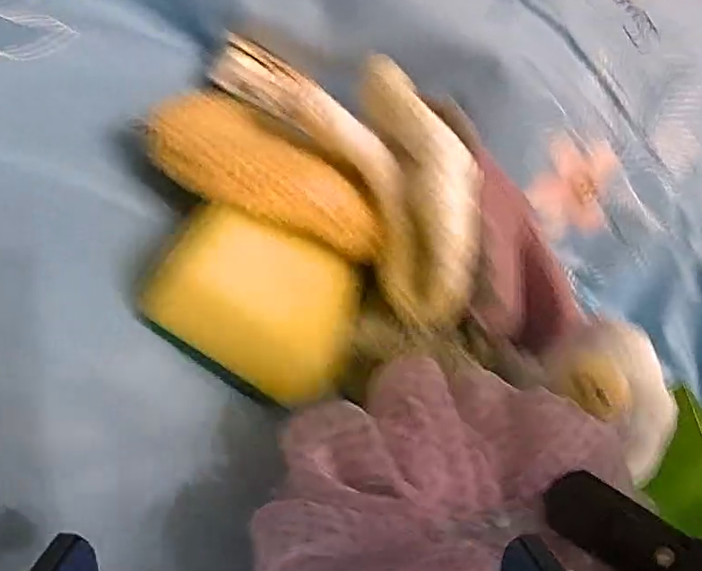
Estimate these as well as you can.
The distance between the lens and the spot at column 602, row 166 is 40.1cm.
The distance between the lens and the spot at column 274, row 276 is 19.0cm.
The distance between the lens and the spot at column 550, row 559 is 9.2cm.
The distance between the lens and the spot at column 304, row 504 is 13.2cm.
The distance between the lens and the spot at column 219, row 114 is 23.0cm.
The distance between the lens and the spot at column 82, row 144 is 21.1cm.
